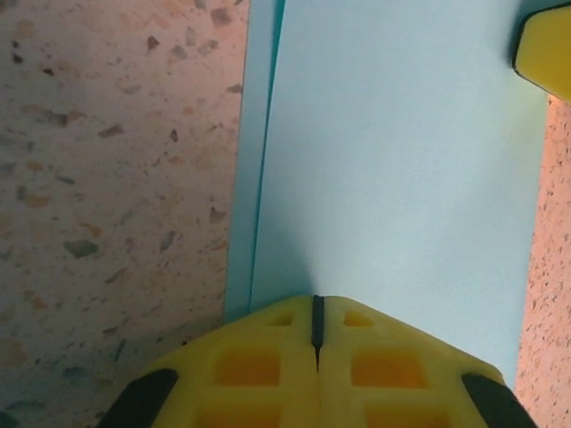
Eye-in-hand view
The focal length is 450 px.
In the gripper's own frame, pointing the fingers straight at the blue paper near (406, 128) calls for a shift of 1.9 cm right and 3.2 cm up.
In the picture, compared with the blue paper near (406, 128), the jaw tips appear lower.
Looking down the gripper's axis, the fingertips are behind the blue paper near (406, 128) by 2.6 cm.
